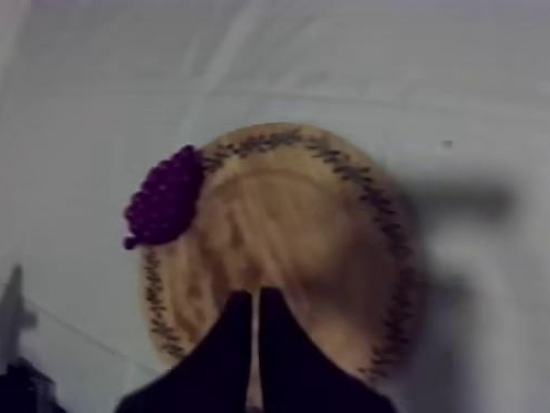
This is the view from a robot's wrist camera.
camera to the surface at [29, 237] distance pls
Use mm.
Around 605 millimeters

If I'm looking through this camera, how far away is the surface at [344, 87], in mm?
Around 424 millimeters

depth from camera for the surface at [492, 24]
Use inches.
Around 14.7 inches

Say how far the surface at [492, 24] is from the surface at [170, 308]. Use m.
Around 0.464 meters

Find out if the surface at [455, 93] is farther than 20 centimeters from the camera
Yes

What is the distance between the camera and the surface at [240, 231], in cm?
Around 44.2 centimeters

